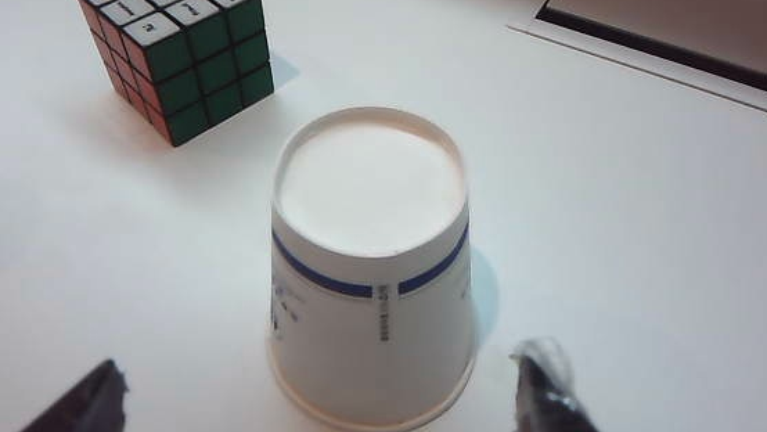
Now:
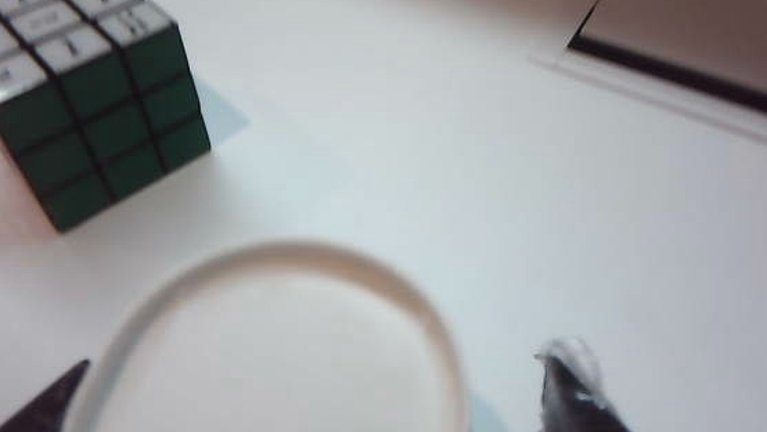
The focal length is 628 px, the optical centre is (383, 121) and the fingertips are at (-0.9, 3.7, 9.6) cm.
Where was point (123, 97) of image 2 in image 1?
[224, 46]
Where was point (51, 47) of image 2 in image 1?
[177, 9]
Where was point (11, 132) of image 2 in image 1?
[156, 66]
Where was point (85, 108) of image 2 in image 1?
[200, 52]
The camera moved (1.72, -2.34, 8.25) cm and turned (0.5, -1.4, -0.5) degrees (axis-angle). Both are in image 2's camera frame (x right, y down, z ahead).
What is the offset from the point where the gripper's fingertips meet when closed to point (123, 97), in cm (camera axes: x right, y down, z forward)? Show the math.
In image 1: (224, 46)
Lens distortion: small
Corrected for the turn = (224, 46) rotated by (-0.5, 1.4, 0.5) degrees = (241, 51)
Shift in x = 241 - 123 = 118 px
Pixels from centre = 241 - 383 = -142 px
Depth = (focal length * move right - pixels from centre * move ahead) / shift = (628 * 1.72 - (-142) * 8.25) / 118 = (1080.16 - (-1171.5)) / 118 = 2251.66 / 118 = 19.1 cm
Right of the camera = (x - centre x) * depth / focal length = (123 - 383) * 19.1 / 628 = -7.9 cm
Down from the camera = (y - centre y) * depth / focal length = (97 - 121) * 19.1 / 628 = -0.7 cm
From the fingertips = (right, down, depth) - fingertips = (-7.9, -0.7, 19.1) - (-0.9, 3.7, 9.6) = (-7.0, -4.4, 9.5) cm
Would closing now pinch that exact spot? no
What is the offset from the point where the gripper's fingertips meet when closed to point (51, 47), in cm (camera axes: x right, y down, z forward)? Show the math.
In image 1: (177, 9)
Lens distortion: small
Corrected for the turn = (177, 9) rotated by (-0.5, 1.4, 0.5) degrees = (195, 14)
Shift in x = 195 - 51 = 144 px
Pixels from centre = 195 - 383 = -188 px
Depth = (focal length * move right - pixels from centre * move ahead) / shift = (628 * 1.72 - (-188) * 8.25) / 144 = (1080.16 - (-1551)) / 144 = 2631.16 / 144 = 18.3 cm
Right of the camera = (x - centre x) * depth / focal length = (51 - 383) * 18.3 / 628 = -9.7 cm
Down from the camera = (y - centre y) * depth / focal length = (47 - 121) * 18.3 / 628 = -2.2 cm
From the fingertips = (right, down, depth) - fingertips = (-9.7, -2.2, 18.3) - (-0.9, 3.7, 9.6) = (-8.8, -5.9, 8.7) cm
Would closing now pinch that exact spot? no
